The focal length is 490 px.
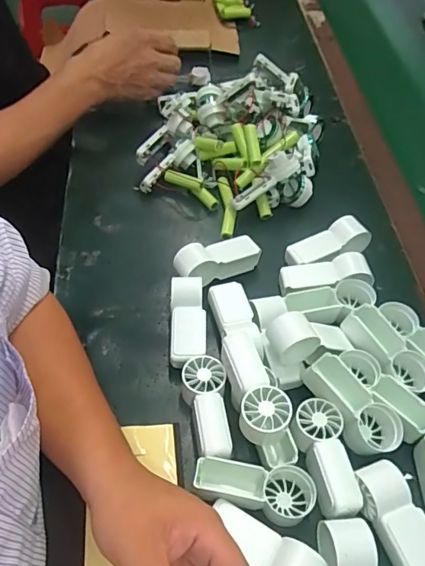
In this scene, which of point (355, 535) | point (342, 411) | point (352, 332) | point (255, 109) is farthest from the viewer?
point (255, 109)

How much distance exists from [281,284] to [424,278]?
17.1 centimetres

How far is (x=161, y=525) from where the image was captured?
291 millimetres

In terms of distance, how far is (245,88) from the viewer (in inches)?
24.43

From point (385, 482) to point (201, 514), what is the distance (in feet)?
0.530

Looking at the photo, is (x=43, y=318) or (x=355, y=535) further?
(x=43, y=318)

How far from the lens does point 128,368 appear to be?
46.4cm

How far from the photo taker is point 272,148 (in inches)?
23.86

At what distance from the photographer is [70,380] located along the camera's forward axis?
1.259ft

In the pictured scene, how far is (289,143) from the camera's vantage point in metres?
0.618

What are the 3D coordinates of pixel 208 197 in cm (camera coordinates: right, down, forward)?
(-0.5, -10.5, 60.9)

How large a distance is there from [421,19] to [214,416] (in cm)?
96.1

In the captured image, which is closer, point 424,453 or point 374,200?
point 424,453

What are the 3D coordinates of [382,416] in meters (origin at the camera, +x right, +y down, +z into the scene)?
(0.150, 0.118, 0.431)

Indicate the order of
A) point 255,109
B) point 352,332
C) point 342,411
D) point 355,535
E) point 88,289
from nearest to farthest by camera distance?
point 355,535
point 342,411
point 352,332
point 88,289
point 255,109

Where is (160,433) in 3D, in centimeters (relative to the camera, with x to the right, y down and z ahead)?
(-4.5, 13.1, 41.5)

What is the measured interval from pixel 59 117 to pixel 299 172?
1.058 ft

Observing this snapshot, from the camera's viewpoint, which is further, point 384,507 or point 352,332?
point 352,332

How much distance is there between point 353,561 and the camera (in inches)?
13.35

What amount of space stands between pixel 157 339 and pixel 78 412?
0.469 feet

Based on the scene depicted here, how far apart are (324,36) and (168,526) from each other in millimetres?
877

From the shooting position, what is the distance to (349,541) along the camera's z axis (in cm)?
34.8

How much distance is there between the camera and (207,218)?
60.5 cm
